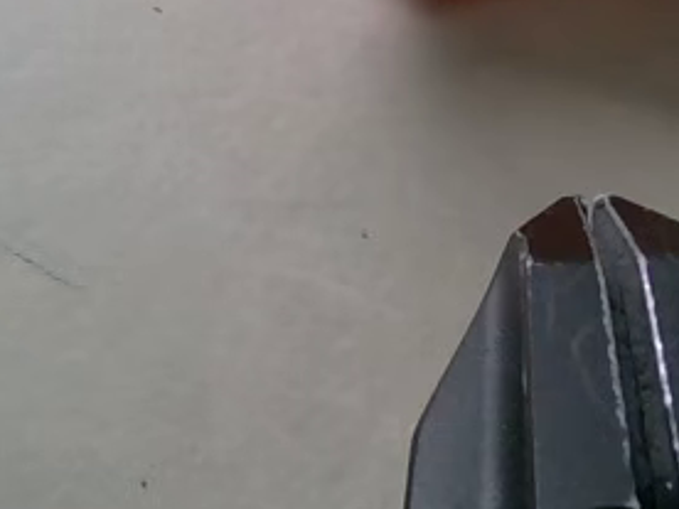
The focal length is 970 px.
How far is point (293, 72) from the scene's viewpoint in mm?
171

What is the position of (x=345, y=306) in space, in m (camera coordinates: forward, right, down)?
(0.151, 0.001, 0.008)

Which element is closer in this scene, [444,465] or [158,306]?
[444,465]

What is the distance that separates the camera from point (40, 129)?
158 millimetres

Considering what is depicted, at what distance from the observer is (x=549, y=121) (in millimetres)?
174

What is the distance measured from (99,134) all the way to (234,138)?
20 millimetres

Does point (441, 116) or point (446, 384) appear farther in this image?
point (441, 116)

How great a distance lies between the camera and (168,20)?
0.567 feet

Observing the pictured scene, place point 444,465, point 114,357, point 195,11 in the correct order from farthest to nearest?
point 195,11 > point 114,357 > point 444,465

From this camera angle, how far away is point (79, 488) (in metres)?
0.133

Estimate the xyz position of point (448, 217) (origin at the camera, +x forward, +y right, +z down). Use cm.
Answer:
(16.2, 1.8, -0.6)

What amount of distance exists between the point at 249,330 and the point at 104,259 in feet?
0.076

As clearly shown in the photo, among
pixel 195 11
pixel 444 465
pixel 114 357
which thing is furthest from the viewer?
pixel 195 11

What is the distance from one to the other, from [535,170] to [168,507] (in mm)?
81

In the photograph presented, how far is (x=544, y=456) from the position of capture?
62 millimetres

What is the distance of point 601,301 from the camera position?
71mm

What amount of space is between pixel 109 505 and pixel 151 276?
32 mm

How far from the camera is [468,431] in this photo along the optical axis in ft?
0.219

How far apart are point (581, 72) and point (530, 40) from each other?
0.040 ft

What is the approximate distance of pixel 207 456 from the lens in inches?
5.39

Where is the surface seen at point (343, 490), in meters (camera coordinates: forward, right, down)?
(0.137, 0.001, 0.032)

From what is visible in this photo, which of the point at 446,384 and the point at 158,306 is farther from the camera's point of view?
the point at 158,306
